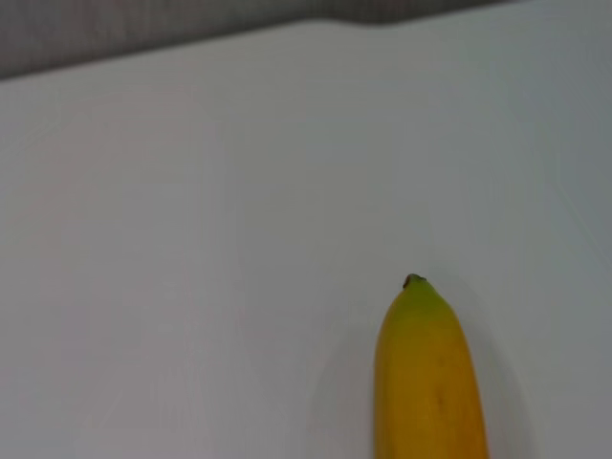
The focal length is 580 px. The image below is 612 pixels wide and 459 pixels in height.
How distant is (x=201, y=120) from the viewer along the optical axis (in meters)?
0.38

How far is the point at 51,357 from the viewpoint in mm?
307

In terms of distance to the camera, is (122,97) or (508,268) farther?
(122,97)

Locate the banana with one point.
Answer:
(429, 374)

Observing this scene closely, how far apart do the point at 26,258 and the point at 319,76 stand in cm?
21.3

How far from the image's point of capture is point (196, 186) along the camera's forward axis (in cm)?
35.3

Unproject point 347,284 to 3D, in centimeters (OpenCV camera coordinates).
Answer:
(2.6, 2.9, 31.6)

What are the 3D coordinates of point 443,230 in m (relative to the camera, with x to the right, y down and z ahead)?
(0.081, -0.001, 0.329)

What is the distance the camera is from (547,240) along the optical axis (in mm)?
321

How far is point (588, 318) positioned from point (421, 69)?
0.598 ft

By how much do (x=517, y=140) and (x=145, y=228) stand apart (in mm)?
224

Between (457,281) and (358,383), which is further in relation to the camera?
(457,281)

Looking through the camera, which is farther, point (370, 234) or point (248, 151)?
point (248, 151)

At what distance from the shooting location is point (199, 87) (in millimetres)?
390

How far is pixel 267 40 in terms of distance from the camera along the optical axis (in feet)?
1.31

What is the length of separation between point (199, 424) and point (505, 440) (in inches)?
5.68

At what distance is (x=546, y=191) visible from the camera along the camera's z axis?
0.33 meters

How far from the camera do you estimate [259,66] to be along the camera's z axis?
393mm
